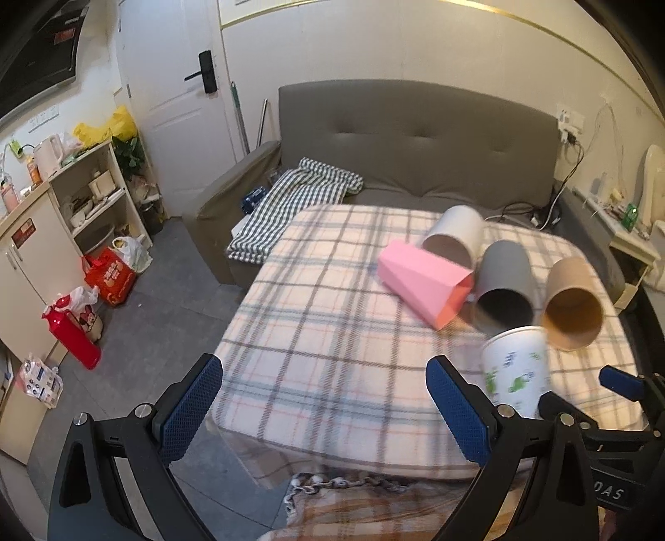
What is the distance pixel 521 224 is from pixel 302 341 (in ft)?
3.020

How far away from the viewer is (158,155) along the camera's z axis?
1305 mm

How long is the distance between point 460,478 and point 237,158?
147.4 cm

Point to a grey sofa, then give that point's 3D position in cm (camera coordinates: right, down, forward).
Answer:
(416,137), at (33.9, -53.6, 77.7)

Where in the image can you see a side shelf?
(624, 225)

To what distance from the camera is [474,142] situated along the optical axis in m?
0.704

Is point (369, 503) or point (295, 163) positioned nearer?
point (369, 503)

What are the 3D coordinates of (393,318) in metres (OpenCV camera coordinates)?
(0.074, 0.036, 0.262)

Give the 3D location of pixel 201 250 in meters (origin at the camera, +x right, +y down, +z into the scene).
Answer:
(-0.402, -0.115, 0.776)

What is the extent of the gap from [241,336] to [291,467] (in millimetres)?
160

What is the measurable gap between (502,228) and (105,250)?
159.4 centimetres

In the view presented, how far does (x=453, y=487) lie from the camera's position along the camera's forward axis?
0.149m

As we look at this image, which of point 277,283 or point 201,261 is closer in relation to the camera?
point 277,283

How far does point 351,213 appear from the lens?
422mm

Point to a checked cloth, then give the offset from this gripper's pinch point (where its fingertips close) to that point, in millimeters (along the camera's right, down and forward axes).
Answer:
(291, 200), offset (-103, -311, 670)

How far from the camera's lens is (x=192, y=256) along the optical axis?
4.214ft

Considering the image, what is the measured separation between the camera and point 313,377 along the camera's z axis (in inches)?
8.73

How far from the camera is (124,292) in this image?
1062 mm

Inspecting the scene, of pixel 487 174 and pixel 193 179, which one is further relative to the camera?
pixel 193 179

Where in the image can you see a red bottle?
(75, 337)

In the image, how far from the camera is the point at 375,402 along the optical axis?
199 millimetres
